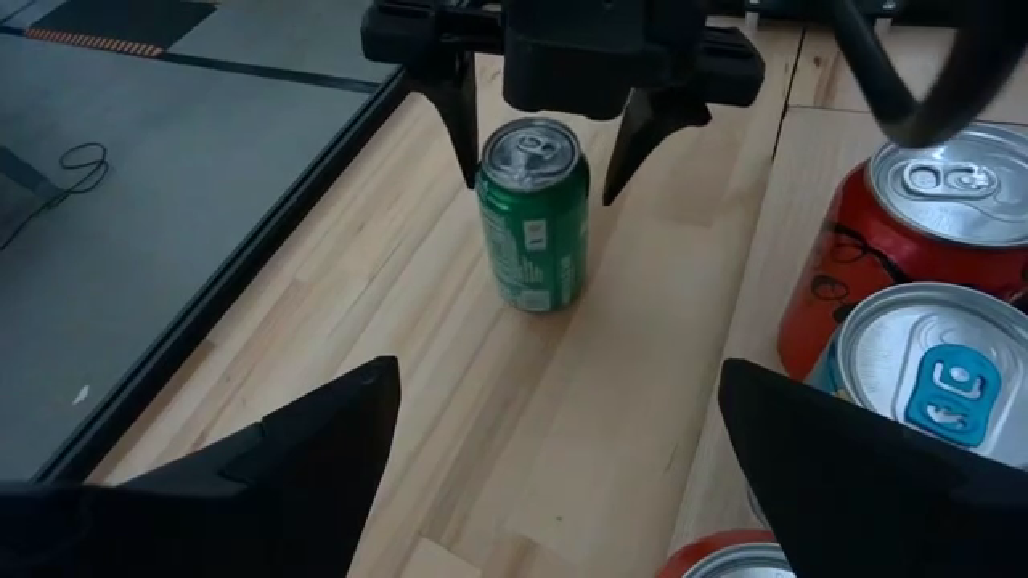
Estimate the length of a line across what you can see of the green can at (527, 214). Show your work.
True span ≈ 5.9 cm
Edges: (482, 214), (587, 214)
Span in pixels = 587 − 482 = 105 px
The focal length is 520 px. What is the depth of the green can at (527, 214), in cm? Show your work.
Depth = focal length × true span / span in pixels = 520 × 5.9 / 105 = 29.2 cm
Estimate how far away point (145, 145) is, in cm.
222.2
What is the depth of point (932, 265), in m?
0.16
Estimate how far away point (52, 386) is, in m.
1.56
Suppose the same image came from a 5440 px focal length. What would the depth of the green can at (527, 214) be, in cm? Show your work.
Depth = focal length × true span / span in pixels = 5440 × 5.9 / 105 = 305.7 cm
